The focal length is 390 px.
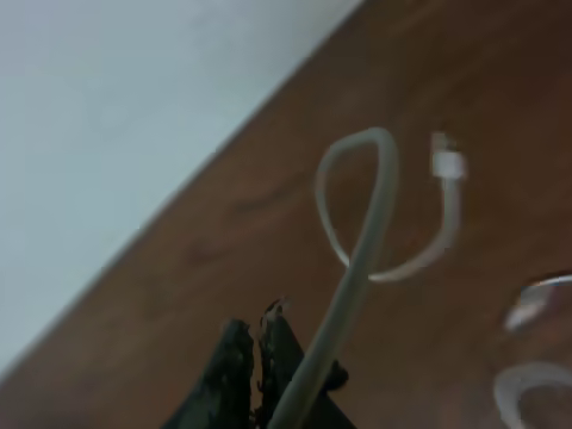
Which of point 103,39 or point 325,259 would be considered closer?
point 103,39

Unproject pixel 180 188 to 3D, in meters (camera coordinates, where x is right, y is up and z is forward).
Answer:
(-0.125, 0.030, 0.449)

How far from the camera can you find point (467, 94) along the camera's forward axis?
33.5 centimetres

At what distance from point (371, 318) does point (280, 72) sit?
255 mm

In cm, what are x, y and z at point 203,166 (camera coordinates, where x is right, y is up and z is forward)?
(-9.6, 5.6, 44.1)

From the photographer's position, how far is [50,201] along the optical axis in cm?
35.1

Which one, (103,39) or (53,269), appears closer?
(103,39)

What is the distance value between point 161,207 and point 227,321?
0.523ft

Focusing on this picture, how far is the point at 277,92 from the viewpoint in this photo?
1.365 feet

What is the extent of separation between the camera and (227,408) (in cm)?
6.1

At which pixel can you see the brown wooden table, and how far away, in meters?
(540, 72), 0.316 meters

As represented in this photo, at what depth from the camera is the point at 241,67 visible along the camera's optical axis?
361 millimetres

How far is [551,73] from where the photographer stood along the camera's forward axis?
0.313m

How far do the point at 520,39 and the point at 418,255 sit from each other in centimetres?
19.1

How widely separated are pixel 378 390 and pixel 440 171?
0.189 metres

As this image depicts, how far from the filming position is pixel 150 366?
0.433 meters

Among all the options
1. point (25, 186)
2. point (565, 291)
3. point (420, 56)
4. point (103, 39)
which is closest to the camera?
point (103, 39)

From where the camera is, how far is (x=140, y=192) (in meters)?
0.414

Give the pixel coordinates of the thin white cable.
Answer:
(361,227)
